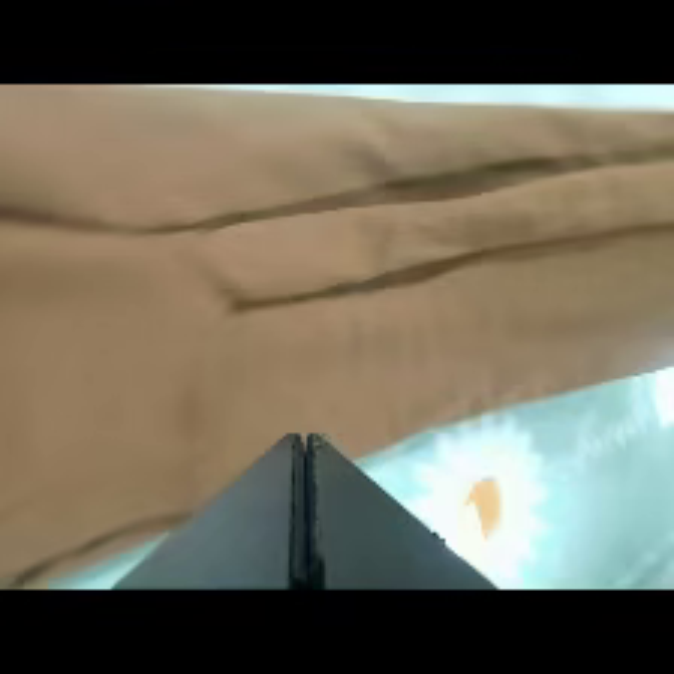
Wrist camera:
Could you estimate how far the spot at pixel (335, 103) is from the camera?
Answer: 36.4 centimeters.
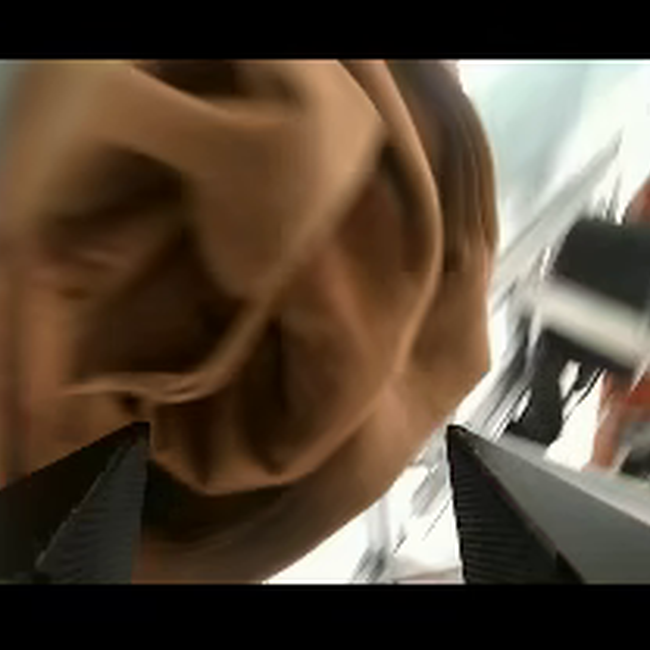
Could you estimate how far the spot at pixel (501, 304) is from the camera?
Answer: 52.0 centimeters.
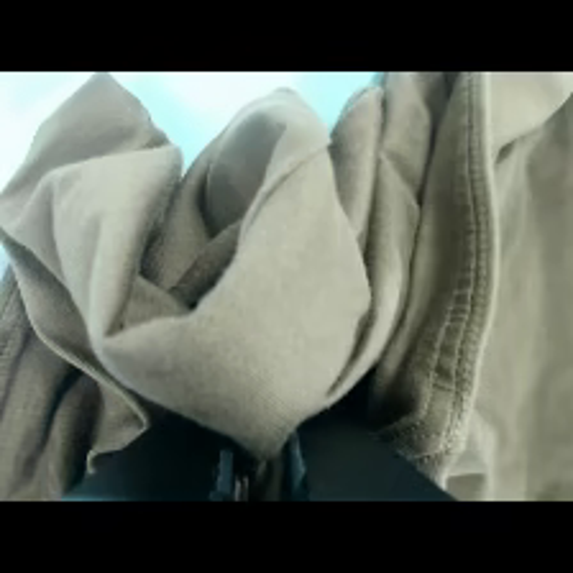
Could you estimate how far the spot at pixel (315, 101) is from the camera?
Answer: 20.6 centimeters.
